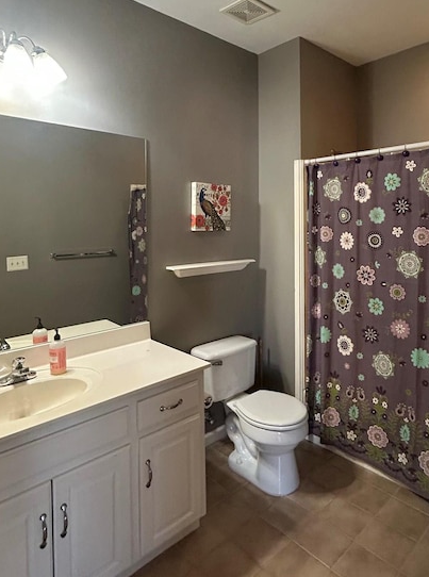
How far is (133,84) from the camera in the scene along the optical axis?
190 centimetres

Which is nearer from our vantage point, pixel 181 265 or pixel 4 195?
pixel 4 195

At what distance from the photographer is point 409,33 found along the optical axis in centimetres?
211

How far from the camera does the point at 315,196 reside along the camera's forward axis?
227 centimetres

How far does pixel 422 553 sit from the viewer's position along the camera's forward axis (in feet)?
5.82

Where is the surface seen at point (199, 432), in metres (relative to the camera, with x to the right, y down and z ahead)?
(-0.06, 0.61, 1.79)

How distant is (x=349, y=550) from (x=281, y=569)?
0.31m

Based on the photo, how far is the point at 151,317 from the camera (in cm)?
217

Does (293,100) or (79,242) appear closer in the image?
(79,242)

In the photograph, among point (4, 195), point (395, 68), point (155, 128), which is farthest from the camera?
point (395, 68)

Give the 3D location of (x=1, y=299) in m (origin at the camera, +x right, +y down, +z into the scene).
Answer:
(-0.88, 0.03, 1.65)

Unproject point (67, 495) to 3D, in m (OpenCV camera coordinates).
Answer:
(-0.48, 0.66, 1.40)

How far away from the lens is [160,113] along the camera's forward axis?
6.63 ft

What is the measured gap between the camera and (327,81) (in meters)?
2.38

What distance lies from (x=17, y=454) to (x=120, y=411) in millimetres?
344

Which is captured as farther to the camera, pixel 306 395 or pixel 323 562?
pixel 306 395

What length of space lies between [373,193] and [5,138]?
1783 mm

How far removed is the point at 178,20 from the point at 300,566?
2.71 metres

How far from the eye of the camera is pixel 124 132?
1906 mm

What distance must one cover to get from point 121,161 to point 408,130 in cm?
189

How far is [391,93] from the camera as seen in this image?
2.44m

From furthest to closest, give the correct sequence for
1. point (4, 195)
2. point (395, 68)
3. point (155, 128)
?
point (395, 68) → point (155, 128) → point (4, 195)

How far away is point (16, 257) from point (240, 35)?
1803 mm
